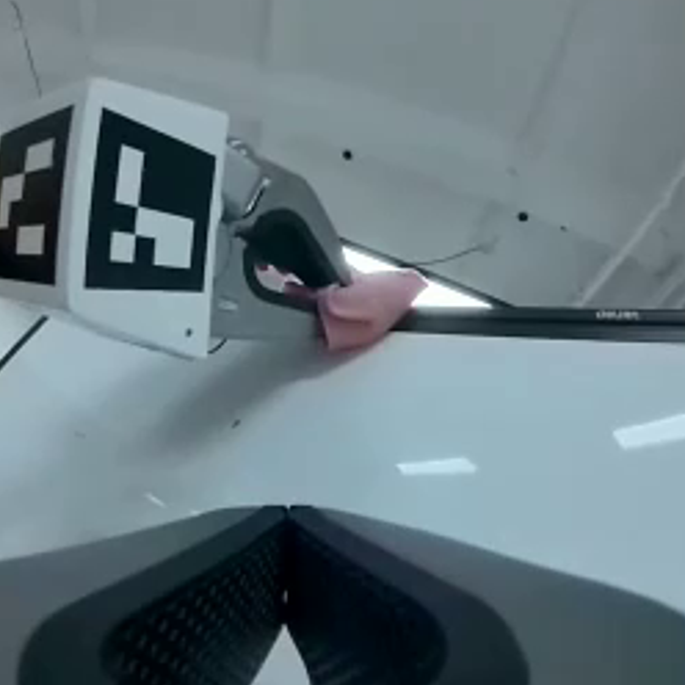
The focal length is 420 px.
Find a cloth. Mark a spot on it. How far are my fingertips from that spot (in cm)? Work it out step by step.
Where the fingertips would meet: pixel (257, 507), depth ≈ 10.7 cm
Cloth: pixel (368, 305), depth ≈ 23.9 cm
Forward = object depth - fingertip depth = 23.9 - 10.7 = 13.2 cm
Right of the fingertips ≈ 5.6 cm
Down from the fingertips ≈ -5.6 cm
Total distance = sqrt(forward^2 + right^2 + down^2) = sqrt(13.2^2 + 5.6^2 + (-5.6)^2) = 15.4 cm
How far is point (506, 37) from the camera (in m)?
1.634
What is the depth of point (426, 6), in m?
1.703
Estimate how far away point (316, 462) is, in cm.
20.9
